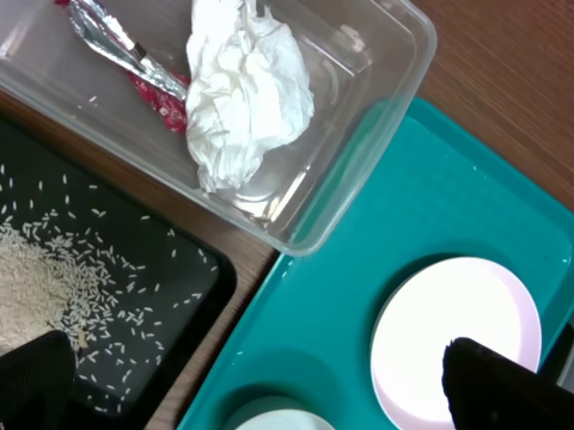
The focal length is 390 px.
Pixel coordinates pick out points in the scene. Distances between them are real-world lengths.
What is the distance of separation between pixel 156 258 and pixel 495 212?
0.339 m

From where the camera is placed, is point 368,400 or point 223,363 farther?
point 368,400

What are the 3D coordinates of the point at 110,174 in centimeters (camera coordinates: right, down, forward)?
(-14.8, -3.3, 31.5)

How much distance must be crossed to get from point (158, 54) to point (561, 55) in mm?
409

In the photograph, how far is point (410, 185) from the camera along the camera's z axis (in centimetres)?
38.6

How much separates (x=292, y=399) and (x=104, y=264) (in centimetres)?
21.3

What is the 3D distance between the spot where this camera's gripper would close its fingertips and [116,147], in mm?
240

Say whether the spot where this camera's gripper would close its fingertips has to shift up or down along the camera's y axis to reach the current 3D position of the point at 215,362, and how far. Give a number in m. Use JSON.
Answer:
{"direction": "down", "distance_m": 0.096}

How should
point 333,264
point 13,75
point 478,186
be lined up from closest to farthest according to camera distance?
point 13,75 → point 333,264 → point 478,186

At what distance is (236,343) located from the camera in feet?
1.138

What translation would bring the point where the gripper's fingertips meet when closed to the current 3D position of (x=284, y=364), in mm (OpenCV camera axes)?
(4, 107, 269)

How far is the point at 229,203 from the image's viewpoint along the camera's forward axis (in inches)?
13.33

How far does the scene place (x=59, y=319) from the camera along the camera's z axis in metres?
0.309

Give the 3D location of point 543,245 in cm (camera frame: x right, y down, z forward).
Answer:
(27.2, 3.3, 42.8)

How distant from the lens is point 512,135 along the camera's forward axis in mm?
413

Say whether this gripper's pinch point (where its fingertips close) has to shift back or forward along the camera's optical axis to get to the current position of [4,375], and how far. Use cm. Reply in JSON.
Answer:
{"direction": "back", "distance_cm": 2.8}

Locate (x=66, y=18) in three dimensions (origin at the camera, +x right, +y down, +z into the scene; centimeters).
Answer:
(-17.6, -15.7, 29.6)

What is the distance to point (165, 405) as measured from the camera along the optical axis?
0.337 m

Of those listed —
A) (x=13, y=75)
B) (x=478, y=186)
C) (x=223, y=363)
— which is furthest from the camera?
(x=478, y=186)

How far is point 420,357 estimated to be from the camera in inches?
15.49

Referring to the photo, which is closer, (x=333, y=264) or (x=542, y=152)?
(x=333, y=264)

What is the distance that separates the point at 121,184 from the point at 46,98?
0.088m

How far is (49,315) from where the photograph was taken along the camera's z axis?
30.7 cm

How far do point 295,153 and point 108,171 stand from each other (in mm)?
162

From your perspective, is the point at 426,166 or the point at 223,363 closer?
the point at 223,363

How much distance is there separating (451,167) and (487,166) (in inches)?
1.48

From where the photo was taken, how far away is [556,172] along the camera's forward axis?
0.430m
